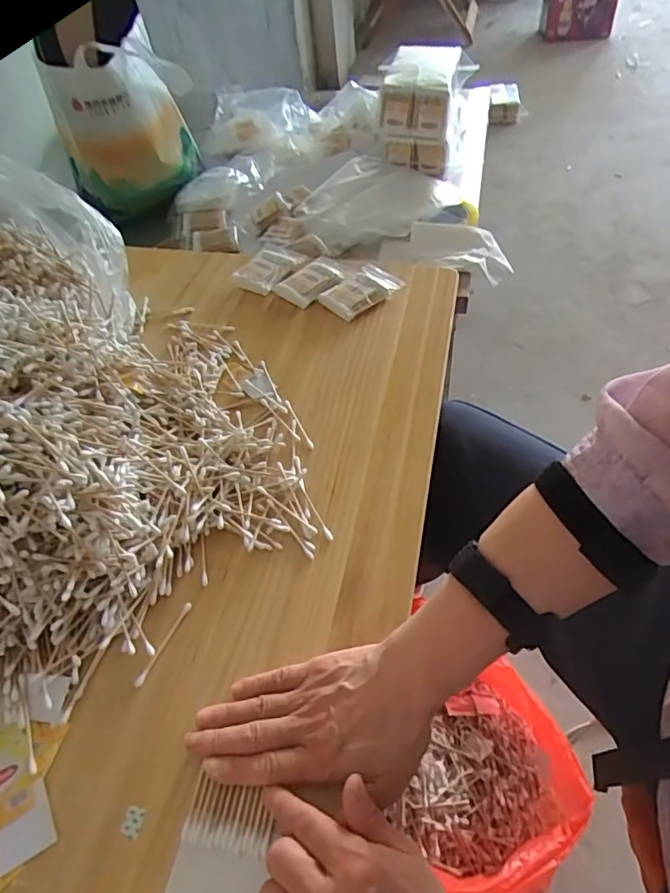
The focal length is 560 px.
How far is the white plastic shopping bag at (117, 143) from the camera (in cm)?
89.8
